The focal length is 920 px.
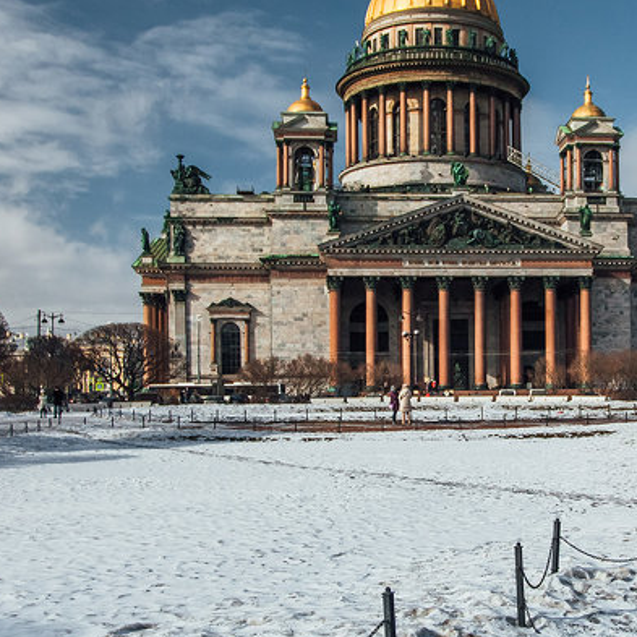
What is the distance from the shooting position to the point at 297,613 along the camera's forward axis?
9.86 m

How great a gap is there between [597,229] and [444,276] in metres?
14.0

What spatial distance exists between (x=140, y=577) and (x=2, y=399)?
68669 mm

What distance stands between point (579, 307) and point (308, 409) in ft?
86.3

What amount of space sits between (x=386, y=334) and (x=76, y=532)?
54675mm

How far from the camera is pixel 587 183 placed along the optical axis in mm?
72173

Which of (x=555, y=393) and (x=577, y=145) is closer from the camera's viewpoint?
(x=555, y=393)

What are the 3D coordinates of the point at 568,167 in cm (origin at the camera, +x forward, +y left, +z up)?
(7173, -2012, 1216)

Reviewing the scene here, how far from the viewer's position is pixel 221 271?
69.6 metres

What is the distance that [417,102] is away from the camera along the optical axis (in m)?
75.3

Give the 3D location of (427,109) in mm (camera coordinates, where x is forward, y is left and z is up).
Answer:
(74723, -9024, 17291)

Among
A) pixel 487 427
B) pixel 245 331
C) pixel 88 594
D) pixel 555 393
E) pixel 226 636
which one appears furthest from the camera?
pixel 245 331

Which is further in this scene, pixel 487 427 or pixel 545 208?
pixel 545 208

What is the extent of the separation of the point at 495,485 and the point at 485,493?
1240mm

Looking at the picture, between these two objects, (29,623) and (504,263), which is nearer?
(29,623)

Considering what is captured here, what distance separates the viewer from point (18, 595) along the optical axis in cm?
1125

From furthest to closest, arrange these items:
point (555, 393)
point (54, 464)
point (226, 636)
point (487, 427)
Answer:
point (555, 393), point (487, 427), point (54, 464), point (226, 636)

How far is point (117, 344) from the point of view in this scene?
74.4m

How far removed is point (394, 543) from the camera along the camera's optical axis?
539 inches

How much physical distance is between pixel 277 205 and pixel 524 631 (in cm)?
6117

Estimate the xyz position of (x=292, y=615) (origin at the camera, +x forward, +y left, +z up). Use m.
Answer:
(9.81, 0.25, -3.11)

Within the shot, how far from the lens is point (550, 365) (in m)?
61.3

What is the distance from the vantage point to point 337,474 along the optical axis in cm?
2271
